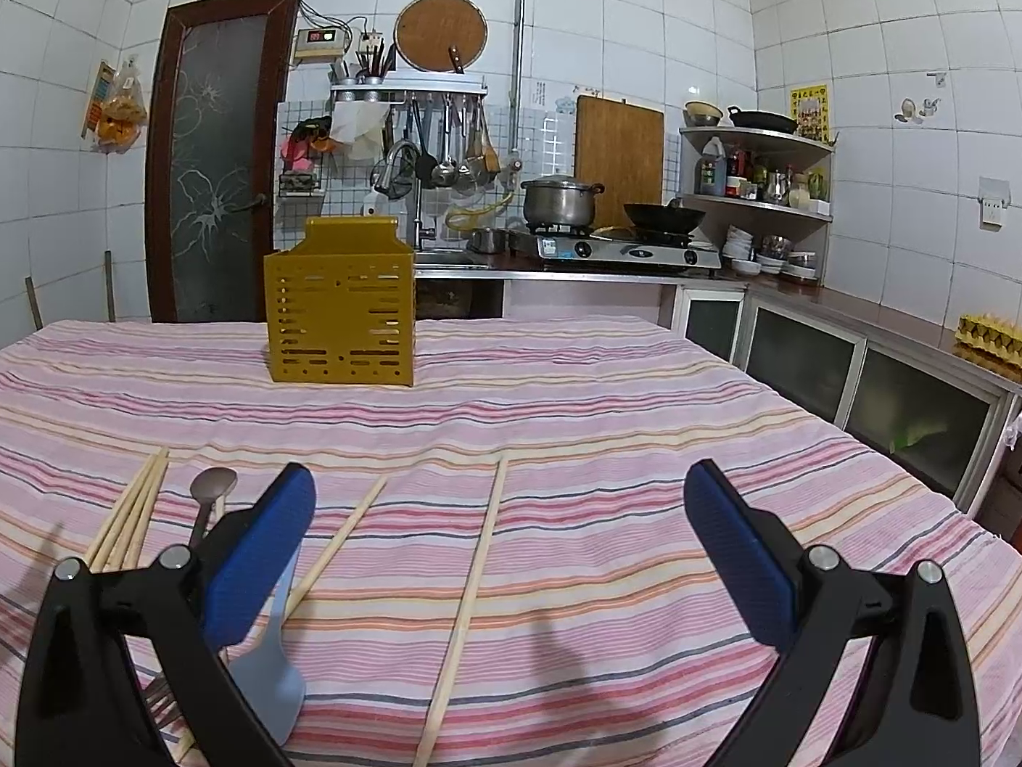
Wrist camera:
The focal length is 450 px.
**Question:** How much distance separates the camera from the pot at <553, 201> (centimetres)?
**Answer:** 139.6 cm.

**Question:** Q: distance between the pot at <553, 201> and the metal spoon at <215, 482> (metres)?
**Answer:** 1.319 m.

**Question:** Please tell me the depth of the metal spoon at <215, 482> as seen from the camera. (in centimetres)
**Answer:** 24.4 cm.

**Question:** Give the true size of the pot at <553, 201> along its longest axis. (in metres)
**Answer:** 0.231 m.

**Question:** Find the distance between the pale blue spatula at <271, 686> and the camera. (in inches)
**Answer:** 4.7 in.

